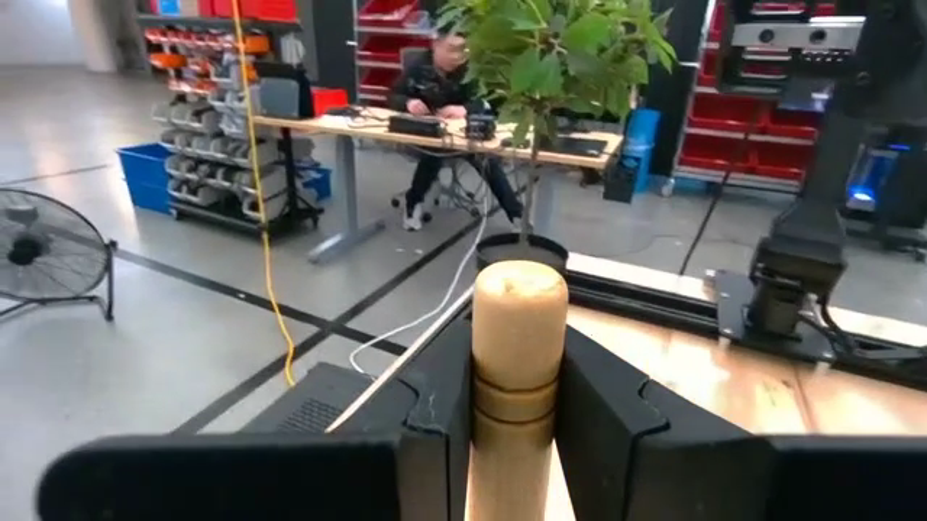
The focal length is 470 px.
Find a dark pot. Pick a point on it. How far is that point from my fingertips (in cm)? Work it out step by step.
Where the fingertips would meet: at (510, 346), depth: about 11.0 cm
Dark pot: at (497, 248), depth: about 63.4 cm
Forward = object depth - fingertip depth = 63.4 - 11.0 = 52.4 cm
Right of the fingertips: about 3.1 cm
Down from the fingertips: about -4.1 cm
Straight-line distance = sqrt(forward^2 + right^2 + down^2) = sqrt(52.4^2 + 3.1^2 + (-4.1)^2) = 52.7 cm
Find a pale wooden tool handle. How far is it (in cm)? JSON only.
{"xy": [519, 294], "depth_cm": 7.9}
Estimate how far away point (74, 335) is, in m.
1.95
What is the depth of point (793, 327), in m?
0.58
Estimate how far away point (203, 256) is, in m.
2.66
